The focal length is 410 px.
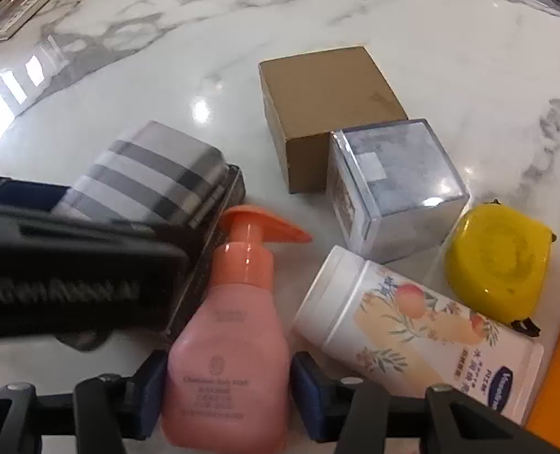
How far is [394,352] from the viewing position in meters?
0.15

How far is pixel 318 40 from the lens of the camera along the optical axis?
28.4cm

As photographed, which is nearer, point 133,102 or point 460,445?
point 460,445

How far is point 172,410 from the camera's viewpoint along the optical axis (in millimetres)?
114

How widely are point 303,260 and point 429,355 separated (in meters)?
0.07

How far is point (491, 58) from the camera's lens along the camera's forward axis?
27.0 centimetres

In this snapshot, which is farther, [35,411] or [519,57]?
[519,57]

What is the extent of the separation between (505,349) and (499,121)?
0.15m

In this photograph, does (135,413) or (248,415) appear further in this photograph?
(248,415)

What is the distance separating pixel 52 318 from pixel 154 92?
0.751 feet

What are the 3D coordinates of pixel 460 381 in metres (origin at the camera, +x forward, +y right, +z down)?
(0.146, 0.073, 0.059)

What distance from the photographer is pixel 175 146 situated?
7.04 inches

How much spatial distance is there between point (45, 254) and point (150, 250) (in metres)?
0.03

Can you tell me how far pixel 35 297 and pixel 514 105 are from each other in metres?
0.29

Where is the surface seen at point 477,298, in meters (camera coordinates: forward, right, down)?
(0.167, 0.087, 0.029)

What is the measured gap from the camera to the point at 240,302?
0.445 feet

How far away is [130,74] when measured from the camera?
28.2cm

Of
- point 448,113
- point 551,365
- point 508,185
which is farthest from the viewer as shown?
point 448,113

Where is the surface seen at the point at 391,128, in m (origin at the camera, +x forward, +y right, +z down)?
(0.175, 0.049, -0.043)

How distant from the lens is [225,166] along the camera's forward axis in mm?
178

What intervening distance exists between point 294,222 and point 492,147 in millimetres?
132

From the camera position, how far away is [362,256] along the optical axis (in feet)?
0.58

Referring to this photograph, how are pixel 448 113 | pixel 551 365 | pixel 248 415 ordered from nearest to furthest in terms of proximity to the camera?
1. pixel 248 415
2. pixel 551 365
3. pixel 448 113
